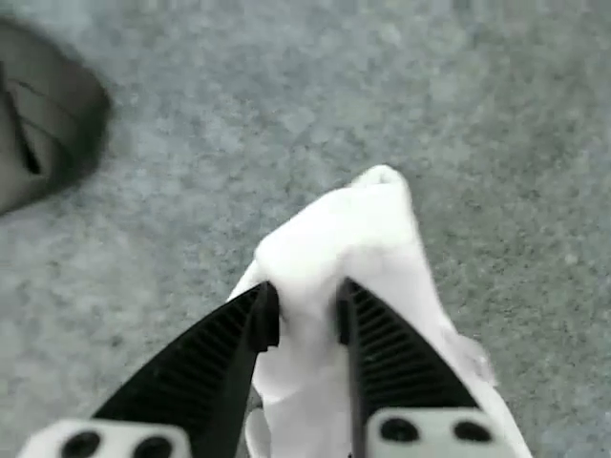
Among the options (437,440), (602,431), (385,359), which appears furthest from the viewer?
(602,431)

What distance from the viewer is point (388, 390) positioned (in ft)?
0.286

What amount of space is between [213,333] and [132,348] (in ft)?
0.147

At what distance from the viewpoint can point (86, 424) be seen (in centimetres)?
7.5

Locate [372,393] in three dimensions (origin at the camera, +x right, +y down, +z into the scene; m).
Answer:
(0.016, 0.034, 0.087)

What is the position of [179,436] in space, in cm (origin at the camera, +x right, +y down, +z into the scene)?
(-1.9, 3.6, 7.3)

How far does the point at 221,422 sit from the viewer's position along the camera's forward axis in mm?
87

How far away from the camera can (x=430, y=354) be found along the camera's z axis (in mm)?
96

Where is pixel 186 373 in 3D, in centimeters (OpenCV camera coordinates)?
(-2.2, 3.1, 9.2)

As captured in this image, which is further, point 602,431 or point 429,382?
point 602,431

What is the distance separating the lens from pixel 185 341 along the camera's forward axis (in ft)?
0.331

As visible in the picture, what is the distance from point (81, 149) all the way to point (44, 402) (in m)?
0.082

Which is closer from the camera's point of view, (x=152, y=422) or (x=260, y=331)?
(x=152, y=422)

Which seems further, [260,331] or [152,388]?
[260,331]

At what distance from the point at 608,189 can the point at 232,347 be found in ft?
0.402

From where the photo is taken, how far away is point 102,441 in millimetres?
72

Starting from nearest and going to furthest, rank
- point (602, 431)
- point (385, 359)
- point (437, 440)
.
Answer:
point (437, 440) < point (385, 359) < point (602, 431)

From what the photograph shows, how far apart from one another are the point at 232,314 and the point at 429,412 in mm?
54

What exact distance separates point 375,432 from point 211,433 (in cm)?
3.0

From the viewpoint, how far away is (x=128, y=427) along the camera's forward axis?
74mm

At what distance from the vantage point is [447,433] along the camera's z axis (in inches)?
2.93

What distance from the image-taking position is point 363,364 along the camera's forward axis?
0.093 meters
